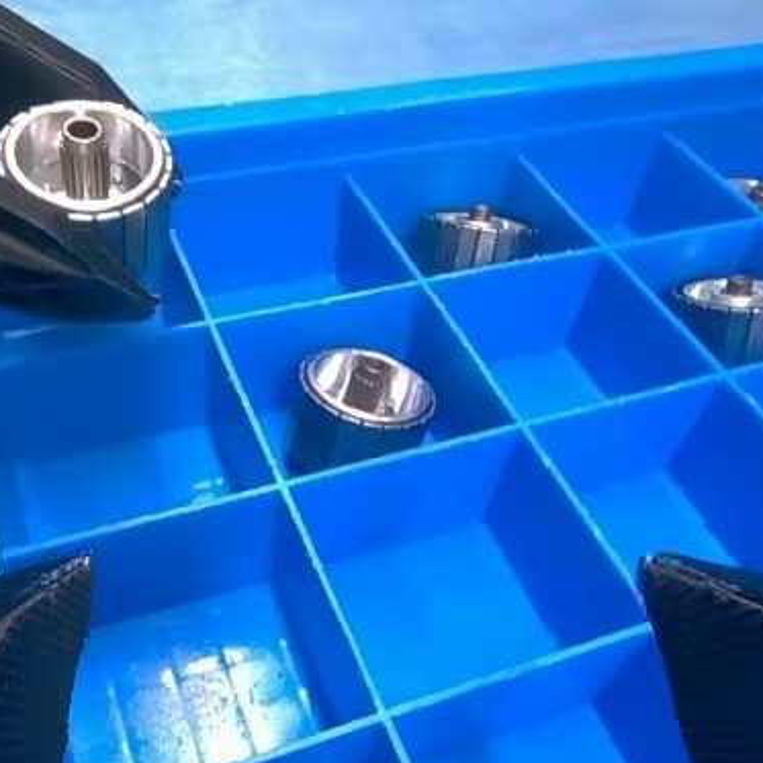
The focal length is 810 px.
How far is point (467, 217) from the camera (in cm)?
23.4
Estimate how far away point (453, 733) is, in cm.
15.7
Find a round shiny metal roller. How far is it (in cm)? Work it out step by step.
Position in the image: (365, 408)
Opposite edges: (295, 416), (431, 387)
Size in pixels = sqrt((431 - 295)^2 + (416 - 387)^2) = 139 px
Actual size: about 3.5 cm
Distance from the camera = focal length * actual size / size in pixels = 810 * 3.5 / 139 = 20.4 cm
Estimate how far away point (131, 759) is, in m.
0.165
